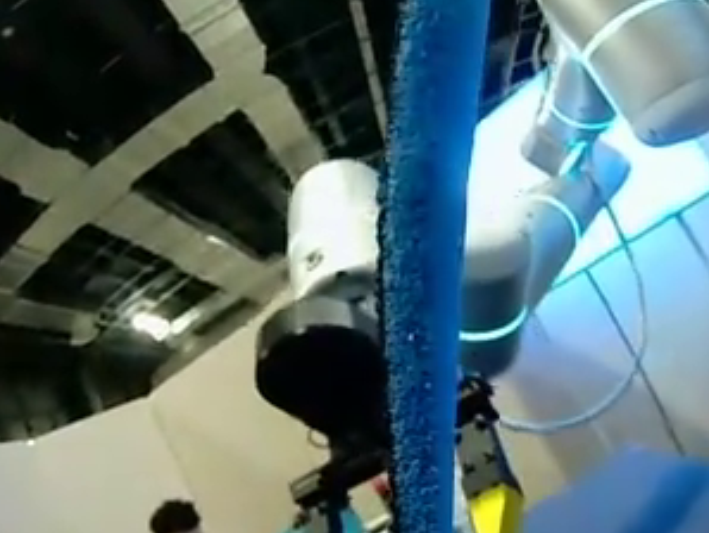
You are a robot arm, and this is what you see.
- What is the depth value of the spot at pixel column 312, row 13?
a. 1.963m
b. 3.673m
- b.
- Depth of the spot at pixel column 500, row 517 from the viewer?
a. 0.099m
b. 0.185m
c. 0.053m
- b.
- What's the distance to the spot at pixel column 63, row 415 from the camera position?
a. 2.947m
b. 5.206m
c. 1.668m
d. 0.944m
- b.
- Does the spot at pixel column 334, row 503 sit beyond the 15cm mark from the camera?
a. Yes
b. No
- a.
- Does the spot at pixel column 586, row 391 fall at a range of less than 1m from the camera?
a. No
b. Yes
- a.
